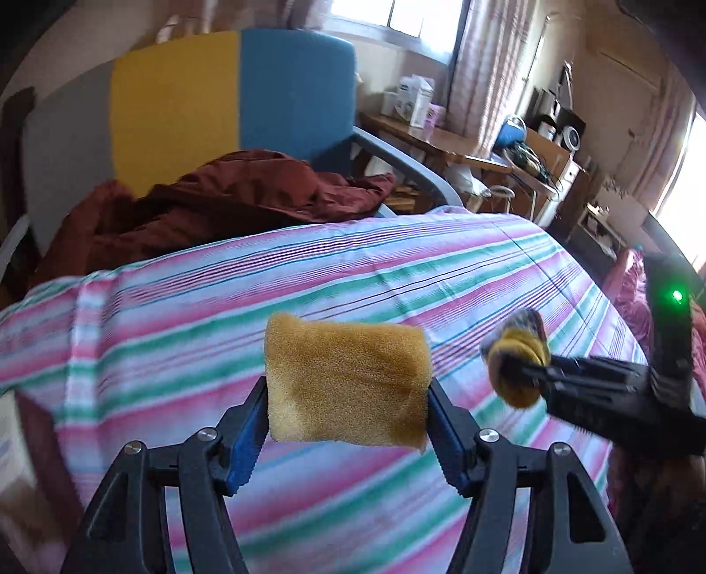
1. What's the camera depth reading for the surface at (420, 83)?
76.8 cm.
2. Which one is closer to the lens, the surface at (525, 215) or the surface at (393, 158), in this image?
The surface at (393, 158).
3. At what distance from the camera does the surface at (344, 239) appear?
33.5 cm.
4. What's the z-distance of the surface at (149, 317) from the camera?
21.0 cm.
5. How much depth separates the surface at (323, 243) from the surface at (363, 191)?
15.1 cm.
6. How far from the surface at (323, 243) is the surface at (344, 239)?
3.0 cm.
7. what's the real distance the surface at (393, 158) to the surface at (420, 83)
51.7 cm.
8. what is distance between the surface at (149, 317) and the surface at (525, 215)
213.3 cm.
